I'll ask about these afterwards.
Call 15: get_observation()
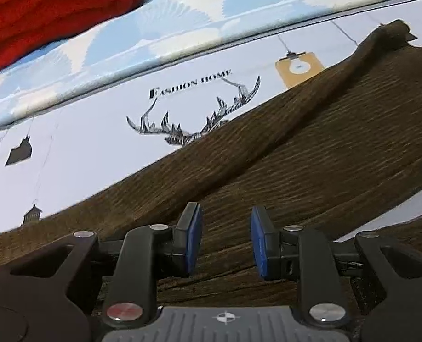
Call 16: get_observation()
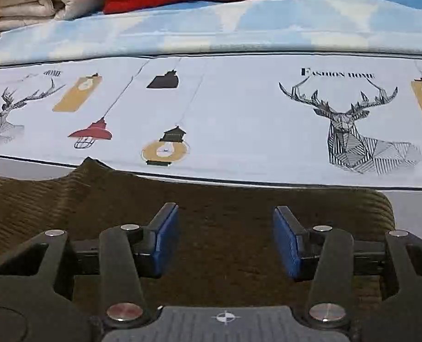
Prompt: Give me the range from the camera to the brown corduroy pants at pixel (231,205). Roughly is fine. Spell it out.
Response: Twenty-nine centimetres.

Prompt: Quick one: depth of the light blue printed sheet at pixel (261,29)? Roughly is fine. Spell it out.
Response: Sixty-eight centimetres.

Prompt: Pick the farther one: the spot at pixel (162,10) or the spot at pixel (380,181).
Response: The spot at pixel (162,10).

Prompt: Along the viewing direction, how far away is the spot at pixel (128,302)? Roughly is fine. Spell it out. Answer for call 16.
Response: Six centimetres.

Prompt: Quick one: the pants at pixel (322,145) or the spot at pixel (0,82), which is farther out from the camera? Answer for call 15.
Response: The spot at pixel (0,82).

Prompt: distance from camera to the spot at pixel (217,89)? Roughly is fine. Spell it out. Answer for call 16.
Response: Fifty-four centimetres.

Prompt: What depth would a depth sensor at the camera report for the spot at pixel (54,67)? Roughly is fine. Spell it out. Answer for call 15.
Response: Sixty-seven centimetres.

